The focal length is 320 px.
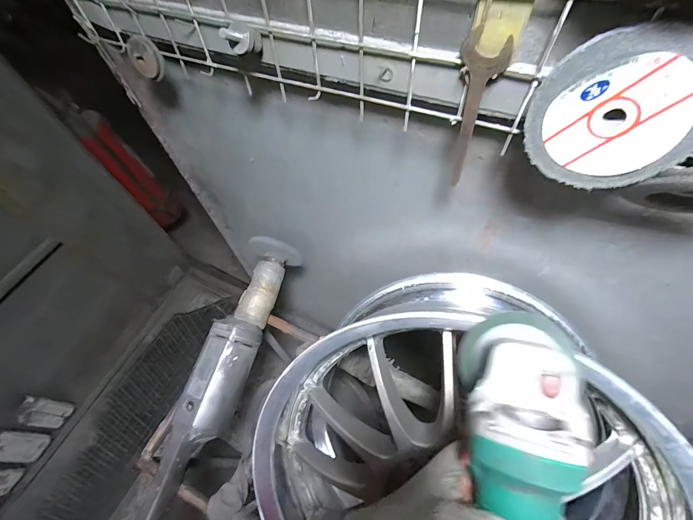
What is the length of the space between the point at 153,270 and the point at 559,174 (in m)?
1.486

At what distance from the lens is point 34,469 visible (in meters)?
1.075

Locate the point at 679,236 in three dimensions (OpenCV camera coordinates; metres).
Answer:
(0.387, -0.028, 0.370)

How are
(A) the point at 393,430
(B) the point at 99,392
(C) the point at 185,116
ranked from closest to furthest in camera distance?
(A) the point at 393,430 → (C) the point at 185,116 → (B) the point at 99,392

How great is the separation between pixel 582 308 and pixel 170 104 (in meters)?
0.779

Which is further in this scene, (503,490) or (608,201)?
(608,201)

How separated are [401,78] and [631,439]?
427mm

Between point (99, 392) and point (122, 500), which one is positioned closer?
point (122, 500)

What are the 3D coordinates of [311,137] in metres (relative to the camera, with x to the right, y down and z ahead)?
(-0.057, -0.199, 0.518)

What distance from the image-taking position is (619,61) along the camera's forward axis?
224mm

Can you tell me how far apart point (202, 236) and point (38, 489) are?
3.388 feet

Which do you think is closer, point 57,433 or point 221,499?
point 221,499

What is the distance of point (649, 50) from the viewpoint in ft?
0.709

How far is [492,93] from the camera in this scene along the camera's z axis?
30.2cm

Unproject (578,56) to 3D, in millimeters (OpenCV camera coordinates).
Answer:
(170, -149, 234)

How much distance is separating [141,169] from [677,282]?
1503 millimetres

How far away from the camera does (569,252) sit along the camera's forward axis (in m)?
0.458

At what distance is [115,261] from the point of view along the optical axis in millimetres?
1216

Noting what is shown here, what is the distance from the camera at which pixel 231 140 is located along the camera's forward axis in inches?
23.66

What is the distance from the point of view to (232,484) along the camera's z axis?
51.2cm

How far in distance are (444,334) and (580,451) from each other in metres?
0.173

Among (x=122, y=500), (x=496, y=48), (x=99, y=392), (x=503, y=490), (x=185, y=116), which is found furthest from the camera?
(x=99, y=392)

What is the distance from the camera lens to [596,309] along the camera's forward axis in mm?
506
